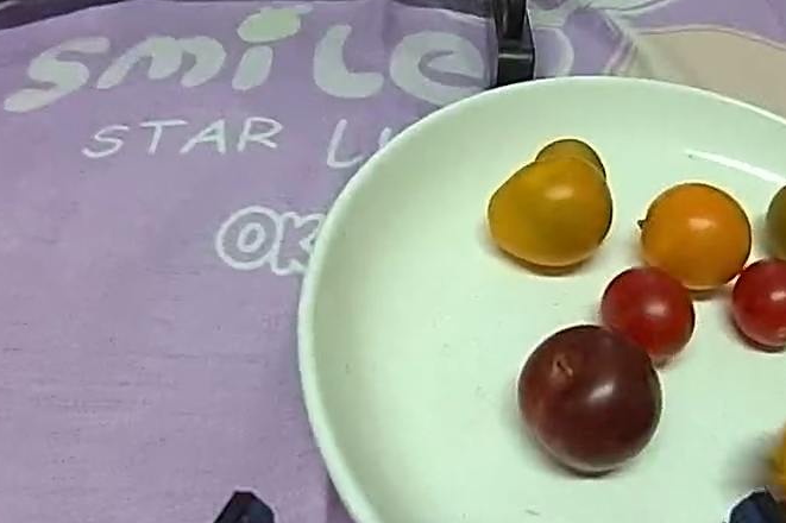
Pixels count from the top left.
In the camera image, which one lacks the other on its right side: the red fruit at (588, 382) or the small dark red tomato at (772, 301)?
The small dark red tomato.
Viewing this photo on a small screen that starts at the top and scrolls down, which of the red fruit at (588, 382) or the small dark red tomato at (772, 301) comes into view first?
The small dark red tomato.
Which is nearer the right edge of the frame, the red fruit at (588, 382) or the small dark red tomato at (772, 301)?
The small dark red tomato.
